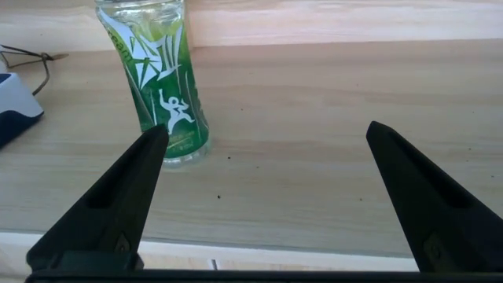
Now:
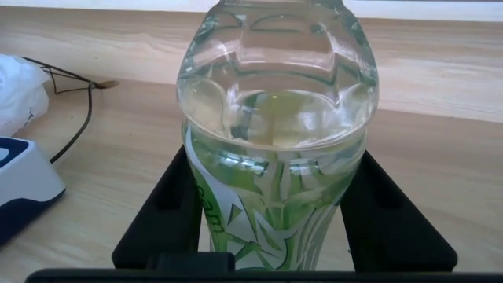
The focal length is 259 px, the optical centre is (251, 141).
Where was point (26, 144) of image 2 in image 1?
[9, 75]
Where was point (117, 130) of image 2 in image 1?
[76, 80]
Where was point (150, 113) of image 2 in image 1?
[101, 68]
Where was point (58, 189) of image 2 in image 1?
[39, 111]
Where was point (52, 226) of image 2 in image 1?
[40, 130]
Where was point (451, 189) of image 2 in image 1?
[313, 76]
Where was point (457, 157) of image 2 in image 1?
[322, 61]
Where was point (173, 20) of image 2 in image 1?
out of view
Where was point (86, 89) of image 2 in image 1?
[39, 61]
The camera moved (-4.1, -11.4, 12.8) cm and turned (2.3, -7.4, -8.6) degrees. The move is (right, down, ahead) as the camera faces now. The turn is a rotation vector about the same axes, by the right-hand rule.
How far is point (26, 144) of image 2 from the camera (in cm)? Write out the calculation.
Same point in image 1: (9, 75)
Lens distortion: small
Without the rotation = (9, 75) rotated by (-2.3, 7.4, 8.6) degrees = (77, 63)
Parallax in y = 63 - 144 = -81 px
Pixels from centre = 63 - 141 = -78 px
Depth = (focal length * move down - pixels from centre * move ahead) / parallax = (259 * (-11.4) - (-78) * 12.8) / (-81) = (-2952.6 - (-998.4)) / (-81) = -1954.2 / (-81) = 24.1 cm
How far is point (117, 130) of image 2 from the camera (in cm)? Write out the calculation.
Same point in image 1: (76, 80)
Lens distortion: small
Without the rotation = (76, 80) rotated by (-2.3, 7.4, 8.6) degrees = (131, 74)
Parallax in y = 74 - 130 = -56 px
Pixels from centre = 74 - 141 = -67 px
Depth = (focal length * move down - pixels from centre * move ahead) / parallax = (259 * (-11.4) - (-67) * 12.8) / (-56) = (-2952.6 - (-857.6)) / (-56) = -2095 / (-56) = 37.4 cm
